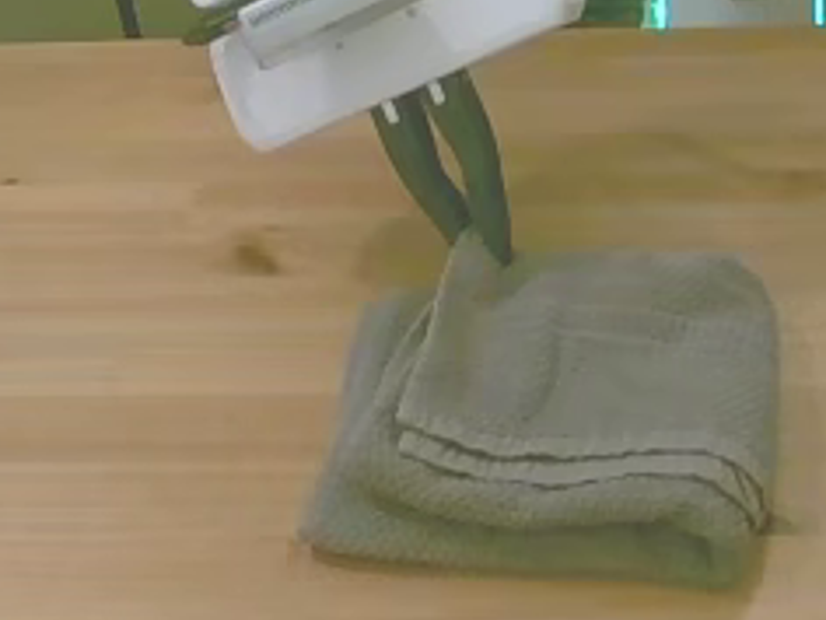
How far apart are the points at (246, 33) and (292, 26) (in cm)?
2.6
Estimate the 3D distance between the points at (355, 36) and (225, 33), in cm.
7.2
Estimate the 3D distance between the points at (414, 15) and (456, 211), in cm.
10.6
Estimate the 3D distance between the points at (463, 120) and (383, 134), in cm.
4.6
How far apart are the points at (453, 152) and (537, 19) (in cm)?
8.6
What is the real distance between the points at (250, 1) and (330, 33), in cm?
4.4
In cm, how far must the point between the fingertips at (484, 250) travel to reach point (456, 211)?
2.5
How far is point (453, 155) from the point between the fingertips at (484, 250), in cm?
5.5
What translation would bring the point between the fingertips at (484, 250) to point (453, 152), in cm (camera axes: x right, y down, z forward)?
-1.5, -5.1, -1.8
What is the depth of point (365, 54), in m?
0.695
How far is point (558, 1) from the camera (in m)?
0.656
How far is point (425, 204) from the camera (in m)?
0.710
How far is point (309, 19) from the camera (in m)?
0.705
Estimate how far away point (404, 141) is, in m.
0.706
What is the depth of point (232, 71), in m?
0.721
